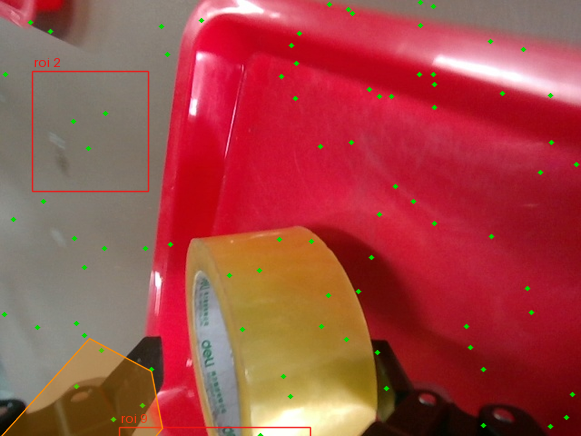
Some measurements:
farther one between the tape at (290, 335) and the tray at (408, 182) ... The tray.
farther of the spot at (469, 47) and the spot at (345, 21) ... The spot at (345, 21).
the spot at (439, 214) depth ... 0.148 metres.
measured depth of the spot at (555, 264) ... 0.126 metres.
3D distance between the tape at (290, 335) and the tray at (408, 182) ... 0.083 metres.
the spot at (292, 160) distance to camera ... 0.192 metres.
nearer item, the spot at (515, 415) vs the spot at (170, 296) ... The spot at (515, 415).
